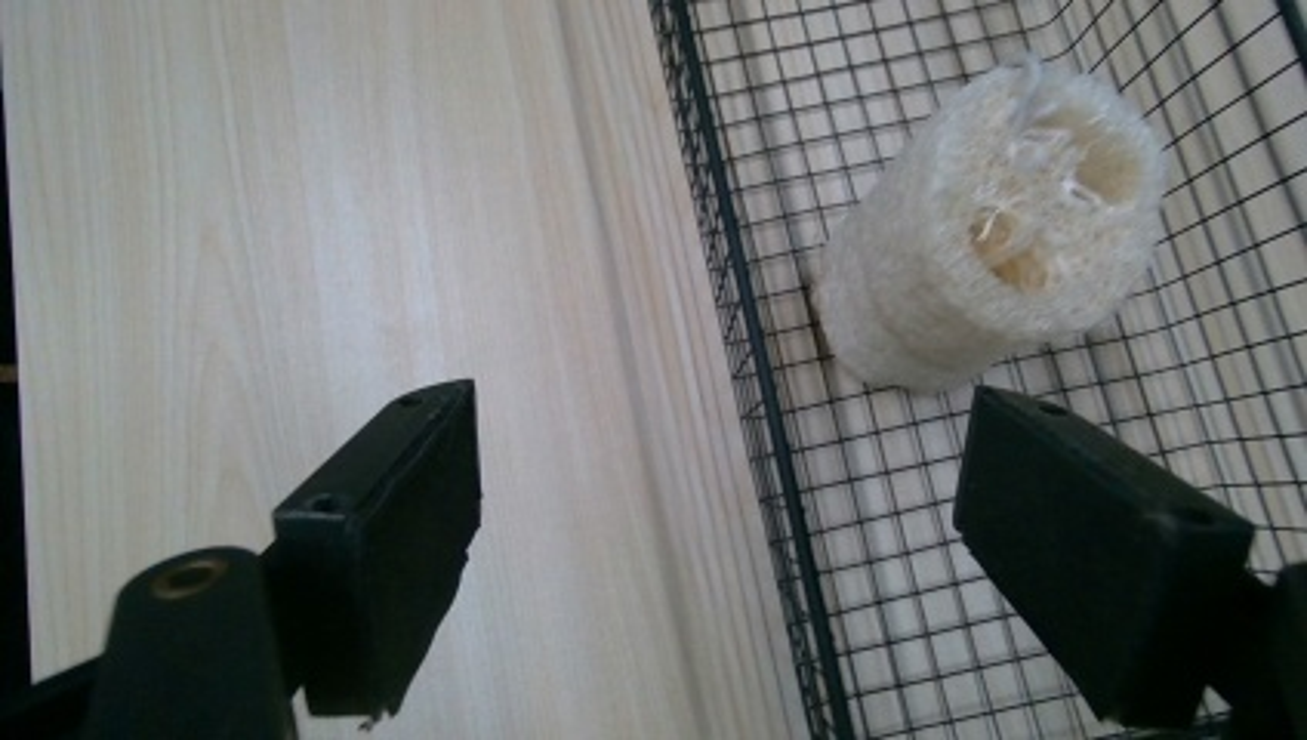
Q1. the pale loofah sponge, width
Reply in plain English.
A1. The pale loofah sponge is approximately 5.7 cm in width.

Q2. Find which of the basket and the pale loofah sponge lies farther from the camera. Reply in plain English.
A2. Measured from the camera, the farther of the basket and the pale loofah sponge is the basket.

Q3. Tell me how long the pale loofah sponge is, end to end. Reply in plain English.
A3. The estimate for the length of the pale loofah sponge is 9.4 cm.

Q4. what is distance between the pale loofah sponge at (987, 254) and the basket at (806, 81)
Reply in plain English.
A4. Measured point to point, the pale loofah sponge at (987, 254) and the basket at (806, 81) are 12.3 cm apart.

